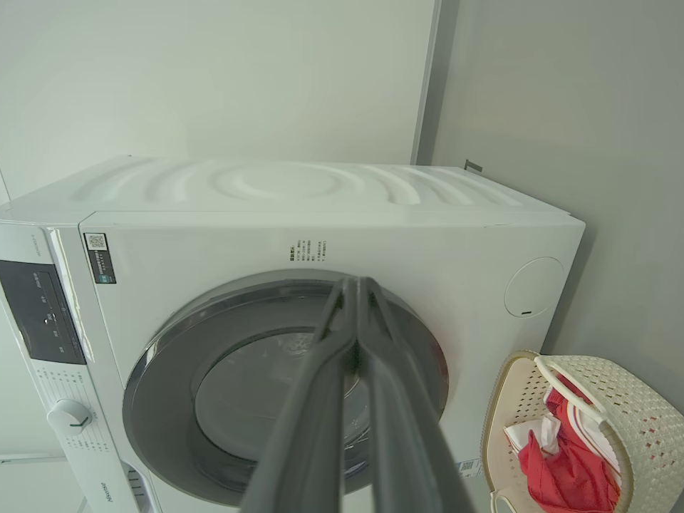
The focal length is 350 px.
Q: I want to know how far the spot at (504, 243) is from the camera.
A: Estimated at 460 mm.
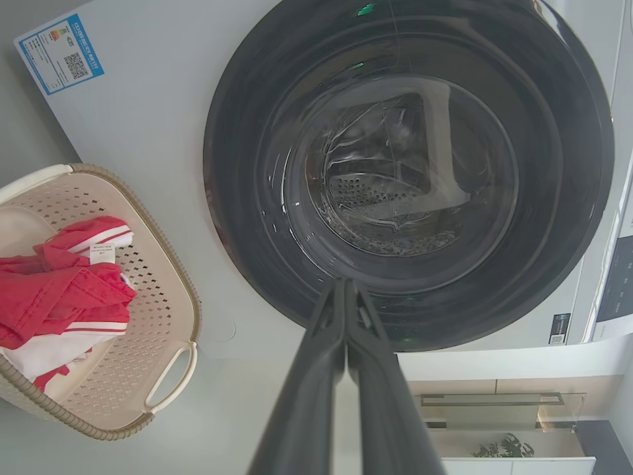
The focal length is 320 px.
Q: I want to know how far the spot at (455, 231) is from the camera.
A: Estimated at 416 mm.
